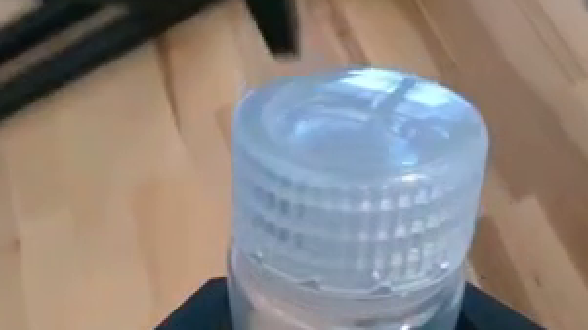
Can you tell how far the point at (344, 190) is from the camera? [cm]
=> 7.1
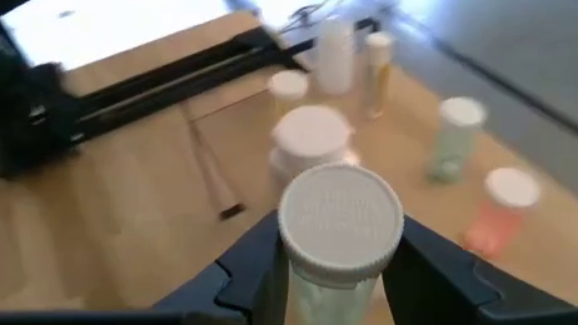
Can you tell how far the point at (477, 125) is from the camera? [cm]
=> 25.2
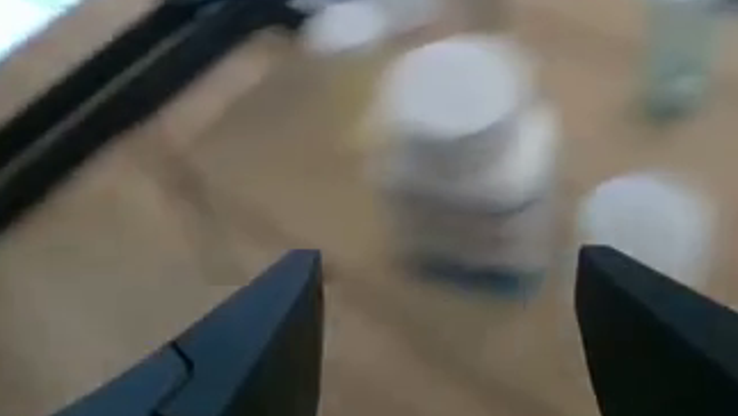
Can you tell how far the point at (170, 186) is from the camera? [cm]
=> 53.2
